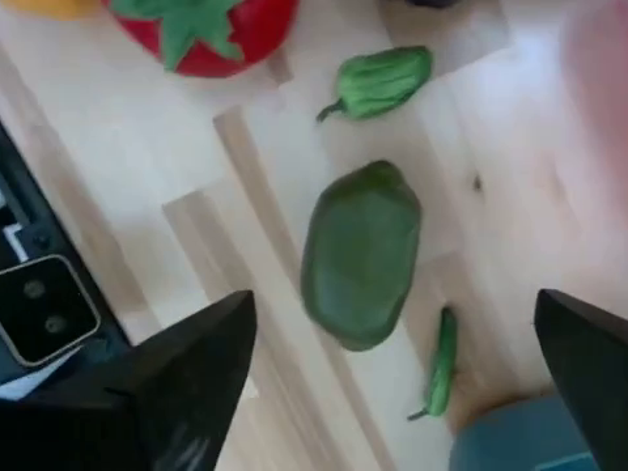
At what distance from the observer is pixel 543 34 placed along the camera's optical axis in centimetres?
16.3

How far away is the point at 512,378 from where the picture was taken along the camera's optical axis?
0.200 metres

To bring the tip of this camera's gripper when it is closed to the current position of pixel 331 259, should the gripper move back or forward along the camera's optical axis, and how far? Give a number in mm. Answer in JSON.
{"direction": "forward", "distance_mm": 53}

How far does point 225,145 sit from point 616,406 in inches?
6.98

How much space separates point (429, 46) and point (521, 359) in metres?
0.150

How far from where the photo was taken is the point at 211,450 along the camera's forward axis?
8.5 cm

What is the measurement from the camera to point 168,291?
0.746 feet

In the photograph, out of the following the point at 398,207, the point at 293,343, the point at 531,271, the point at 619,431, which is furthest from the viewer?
the point at 293,343

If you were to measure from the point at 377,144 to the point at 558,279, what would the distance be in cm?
10.3

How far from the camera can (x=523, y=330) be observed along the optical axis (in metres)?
0.193

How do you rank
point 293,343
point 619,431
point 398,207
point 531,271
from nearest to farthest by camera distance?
point 619,431 < point 398,207 < point 531,271 < point 293,343

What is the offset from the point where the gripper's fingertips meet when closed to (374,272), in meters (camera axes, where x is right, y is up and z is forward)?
(0.001, 0.006, 0.049)

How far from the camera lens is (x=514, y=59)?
0.167 meters

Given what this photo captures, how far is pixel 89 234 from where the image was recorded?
229 mm

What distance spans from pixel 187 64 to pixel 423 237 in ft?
0.389

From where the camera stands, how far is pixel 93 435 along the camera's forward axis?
54 mm

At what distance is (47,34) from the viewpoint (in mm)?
207

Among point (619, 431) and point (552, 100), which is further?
point (552, 100)

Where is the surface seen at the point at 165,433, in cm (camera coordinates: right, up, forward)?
(-2.3, -3.1, 6.9)

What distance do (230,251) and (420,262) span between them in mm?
92

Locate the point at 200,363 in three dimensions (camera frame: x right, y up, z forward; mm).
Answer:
(-20, -23, 79)

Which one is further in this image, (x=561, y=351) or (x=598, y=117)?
(x=598, y=117)

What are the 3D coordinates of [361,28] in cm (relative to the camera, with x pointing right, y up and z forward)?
(2.0, 8.7, 17.7)

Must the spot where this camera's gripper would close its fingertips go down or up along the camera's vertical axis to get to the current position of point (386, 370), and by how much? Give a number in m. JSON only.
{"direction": "down", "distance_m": 0.049}

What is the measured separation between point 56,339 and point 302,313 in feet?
0.362

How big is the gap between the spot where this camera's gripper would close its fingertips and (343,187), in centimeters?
6.9
